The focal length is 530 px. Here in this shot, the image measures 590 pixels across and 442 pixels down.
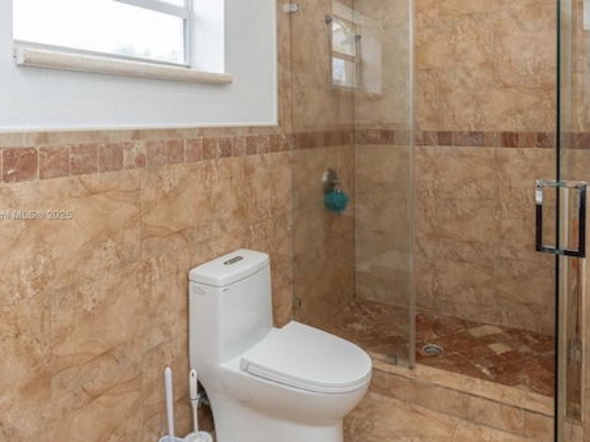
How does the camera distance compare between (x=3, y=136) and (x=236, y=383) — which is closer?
(x=3, y=136)

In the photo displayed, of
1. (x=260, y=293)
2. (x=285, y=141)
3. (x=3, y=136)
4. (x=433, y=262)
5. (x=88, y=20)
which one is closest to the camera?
(x=3, y=136)

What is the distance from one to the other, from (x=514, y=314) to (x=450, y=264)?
48 centimetres

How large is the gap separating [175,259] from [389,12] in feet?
4.92

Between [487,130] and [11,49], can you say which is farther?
[487,130]

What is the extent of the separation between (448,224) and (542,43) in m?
1.17

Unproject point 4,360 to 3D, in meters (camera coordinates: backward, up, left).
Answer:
(-1.48, -0.38, 0.79)

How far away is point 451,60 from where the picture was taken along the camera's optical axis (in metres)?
3.17

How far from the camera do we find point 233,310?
81.0 inches

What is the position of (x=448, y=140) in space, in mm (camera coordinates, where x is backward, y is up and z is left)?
(-3243, 500, -954)

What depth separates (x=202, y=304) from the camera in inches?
80.9

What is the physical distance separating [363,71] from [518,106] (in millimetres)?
1067

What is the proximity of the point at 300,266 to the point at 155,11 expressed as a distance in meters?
1.40

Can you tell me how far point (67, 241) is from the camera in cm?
163

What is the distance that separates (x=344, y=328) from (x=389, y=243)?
0.51 meters

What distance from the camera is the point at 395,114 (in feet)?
8.21

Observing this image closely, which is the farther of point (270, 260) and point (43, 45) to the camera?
point (270, 260)

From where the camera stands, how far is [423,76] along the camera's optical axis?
3.28m

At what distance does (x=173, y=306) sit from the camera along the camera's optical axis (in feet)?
6.68

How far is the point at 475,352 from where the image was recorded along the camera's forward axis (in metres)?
2.83

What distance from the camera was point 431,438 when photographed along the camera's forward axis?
7.35 ft

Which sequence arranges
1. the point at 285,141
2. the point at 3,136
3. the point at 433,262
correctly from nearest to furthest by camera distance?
the point at 3,136
the point at 285,141
the point at 433,262

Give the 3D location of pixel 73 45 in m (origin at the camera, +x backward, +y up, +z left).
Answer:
(-1.79, 0.58, 0.73)
